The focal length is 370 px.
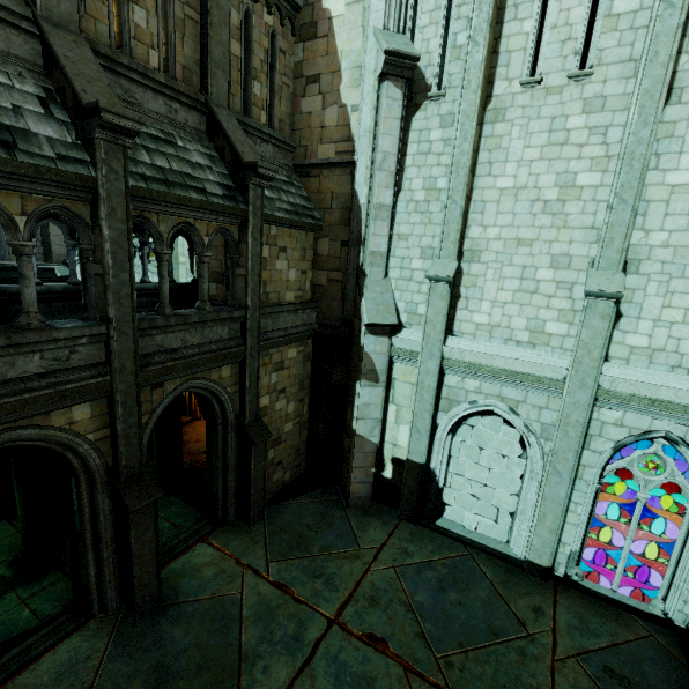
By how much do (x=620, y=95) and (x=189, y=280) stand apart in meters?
13.7

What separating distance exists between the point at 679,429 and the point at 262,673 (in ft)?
30.8

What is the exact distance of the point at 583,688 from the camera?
269 inches

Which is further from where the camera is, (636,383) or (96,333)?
(636,383)

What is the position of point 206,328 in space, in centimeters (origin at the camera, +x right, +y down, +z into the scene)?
(-309, -35, 825)

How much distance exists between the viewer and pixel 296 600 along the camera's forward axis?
810 centimetres

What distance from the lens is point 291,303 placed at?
10.7 m

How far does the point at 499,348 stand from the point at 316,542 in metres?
6.94

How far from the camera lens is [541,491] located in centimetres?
884

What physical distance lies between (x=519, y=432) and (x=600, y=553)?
3384 millimetres

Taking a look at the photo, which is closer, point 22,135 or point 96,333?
point 22,135

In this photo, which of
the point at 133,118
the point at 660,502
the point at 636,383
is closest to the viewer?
the point at 133,118

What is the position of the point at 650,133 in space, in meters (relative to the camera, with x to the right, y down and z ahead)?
(5.86, -4.04, 7.16)

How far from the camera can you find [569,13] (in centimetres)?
791

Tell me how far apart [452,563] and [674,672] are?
14.5 feet

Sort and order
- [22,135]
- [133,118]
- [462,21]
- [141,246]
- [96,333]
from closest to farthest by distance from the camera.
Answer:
[22,135]
[133,118]
[96,333]
[462,21]
[141,246]

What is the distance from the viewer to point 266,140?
1035cm

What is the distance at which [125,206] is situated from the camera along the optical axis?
609cm

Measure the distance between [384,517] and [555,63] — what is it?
1214cm

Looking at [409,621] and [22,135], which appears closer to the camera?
[22,135]

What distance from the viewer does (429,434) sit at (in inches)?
396

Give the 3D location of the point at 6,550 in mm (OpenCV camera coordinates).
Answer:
(-8258, 5041, 8954)

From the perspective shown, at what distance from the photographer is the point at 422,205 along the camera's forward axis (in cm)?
989
